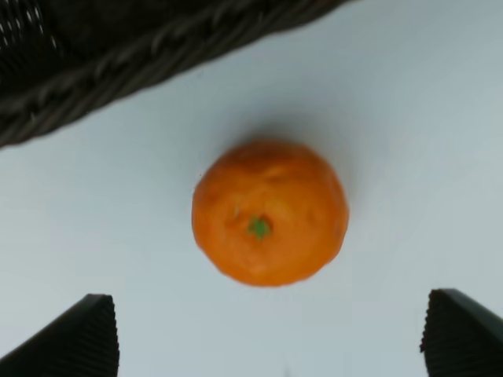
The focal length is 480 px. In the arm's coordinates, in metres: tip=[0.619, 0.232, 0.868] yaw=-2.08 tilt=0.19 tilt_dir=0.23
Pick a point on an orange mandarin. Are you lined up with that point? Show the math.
Orange mandarin: pixel (269, 212)
Going straight down, the gripper lands at: (286, 213)
Gap right in the image ≈ -0.008 m
Gap up in the image ≈ -0.001 m
Image right, in the arm's axes = (cos(yaw), sin(yaw)) = (cos(-2.08), sin(-2.08)) = (-0.487, -0.873)
Image up, in the arm's axes = (-sin(yaw), cos(yaw)) = (0.873, -0.487)
Move = gap right × image right + gap up × image up = -0.008 × (-0.487, -0.873) + (-0.001) × (0.873, -0.487) = (0.003, 0.007) m
Goal = tip + move = (0.619, 0.232) + (0.003, 0.007) = (0.622, 0.239) m
Distance to move = √(0.003² + 0.007²) = 0.008 m
Lined up (within 0.02 m)? 0.008 < 0.02, so yes
